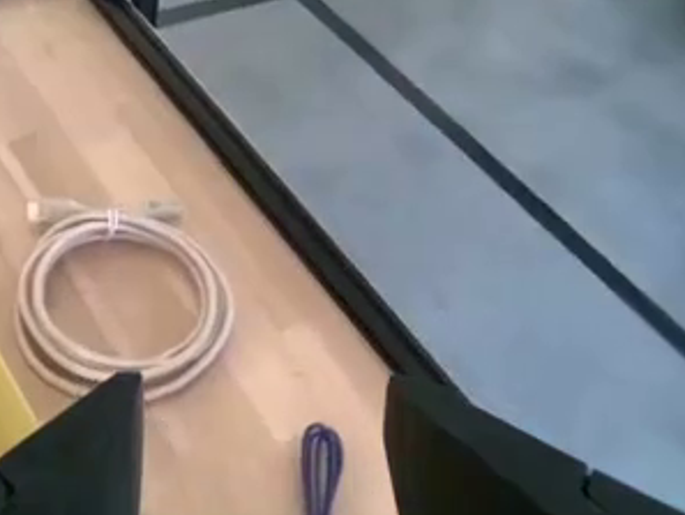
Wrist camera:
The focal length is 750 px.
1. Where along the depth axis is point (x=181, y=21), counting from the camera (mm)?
about 2127 mm
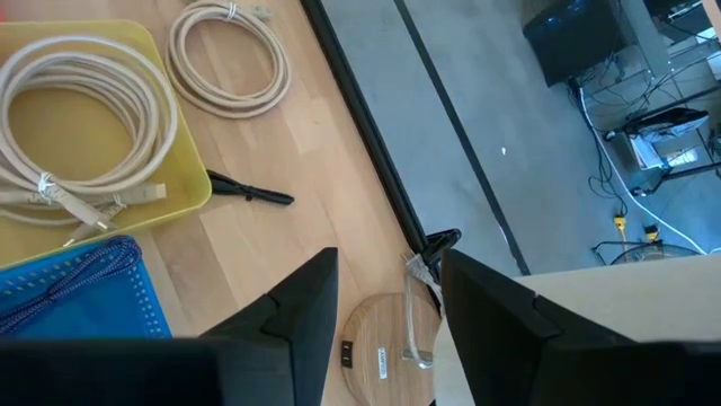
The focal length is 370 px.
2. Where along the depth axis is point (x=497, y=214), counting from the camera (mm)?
about 1918 mm
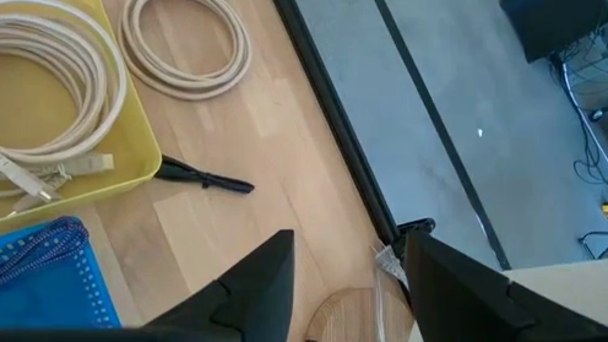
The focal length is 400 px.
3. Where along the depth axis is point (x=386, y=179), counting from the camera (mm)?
about 1662 mm
